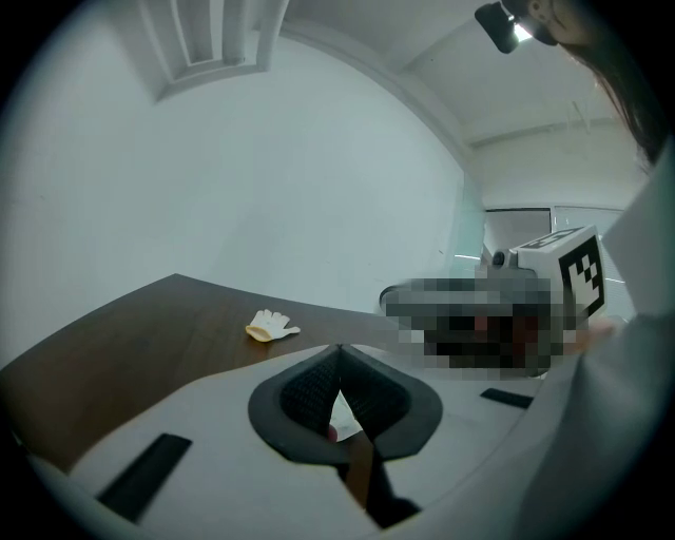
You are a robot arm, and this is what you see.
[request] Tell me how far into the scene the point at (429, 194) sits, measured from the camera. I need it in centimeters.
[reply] around 121.3 centimeters
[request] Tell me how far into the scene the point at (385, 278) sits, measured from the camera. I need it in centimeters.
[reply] around 110.6 centimeters
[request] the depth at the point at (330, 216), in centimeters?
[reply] around 85.9 centimeters
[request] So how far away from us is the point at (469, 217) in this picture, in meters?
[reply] around 1.590 meters
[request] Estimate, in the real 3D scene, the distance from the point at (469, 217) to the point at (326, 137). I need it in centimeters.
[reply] around 187.6 centimeters
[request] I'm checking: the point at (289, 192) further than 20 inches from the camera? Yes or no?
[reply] yes
